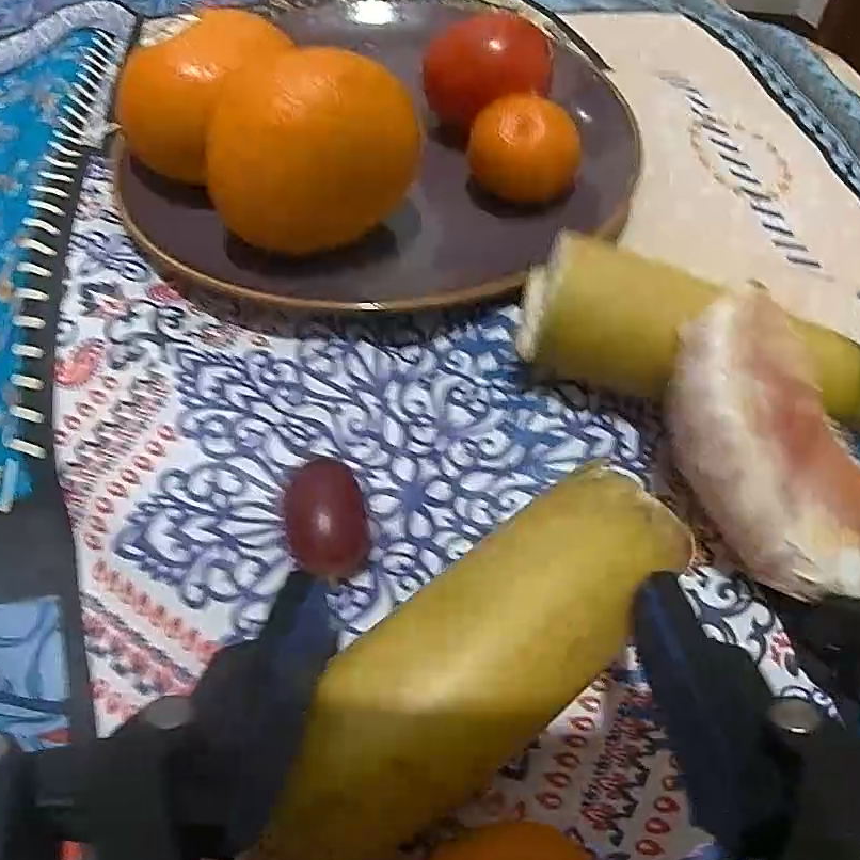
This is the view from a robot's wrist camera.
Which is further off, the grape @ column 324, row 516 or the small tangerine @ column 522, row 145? the small tangerine
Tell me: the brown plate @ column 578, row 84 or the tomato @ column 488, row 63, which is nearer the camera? the tomato
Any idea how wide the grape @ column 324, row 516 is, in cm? about 1.9 centimeters
